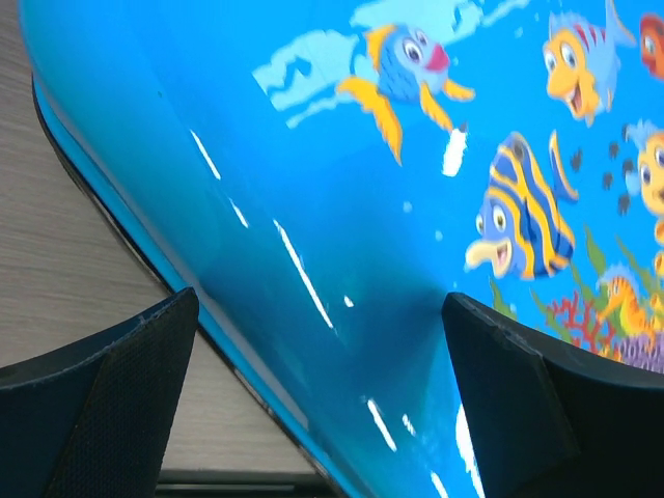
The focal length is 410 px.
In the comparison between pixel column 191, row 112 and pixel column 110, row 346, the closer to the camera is pixel column 110, row 346.
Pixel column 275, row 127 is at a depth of 5 inches.
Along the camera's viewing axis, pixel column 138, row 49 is 4 inches out.
